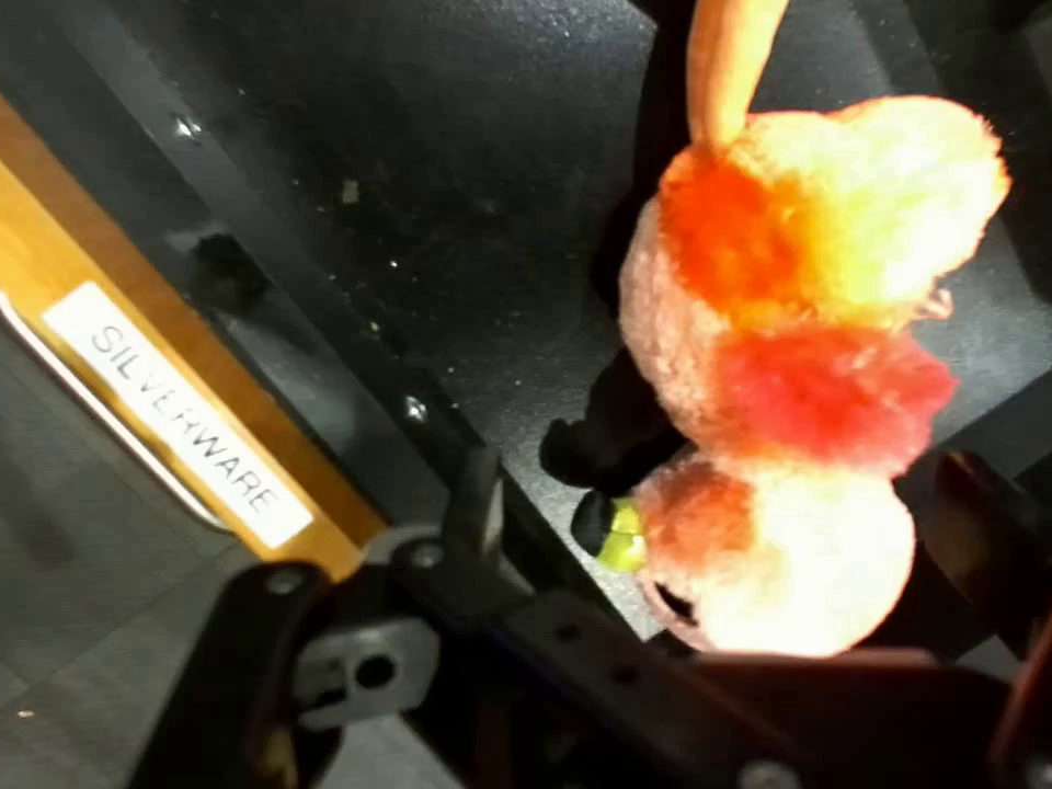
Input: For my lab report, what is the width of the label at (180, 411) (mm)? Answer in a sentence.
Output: The real width of the label at (180, 411) is roughly 13 mm.
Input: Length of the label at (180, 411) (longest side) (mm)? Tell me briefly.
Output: The length of the label at (180, 411) is about 71 mm.
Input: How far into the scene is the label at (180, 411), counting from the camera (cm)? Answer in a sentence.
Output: The distance from the camera to the label at (180, 411) is 17.9 cm.
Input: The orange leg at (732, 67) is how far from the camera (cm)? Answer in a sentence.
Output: The estimated depth of the orange leg at (732, 67) from the camera is 19.9 cm.
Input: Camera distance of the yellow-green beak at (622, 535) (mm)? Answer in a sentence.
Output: The yellow-green beak at (622, 535) lies at roughly 256 mm from the camera.
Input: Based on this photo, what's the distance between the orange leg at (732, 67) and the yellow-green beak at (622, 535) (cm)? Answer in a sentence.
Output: In the real scene, the orange leg at (732, 67) and the yellow-green beak at (622, 535) are separated by 14.0 cm, point to point.
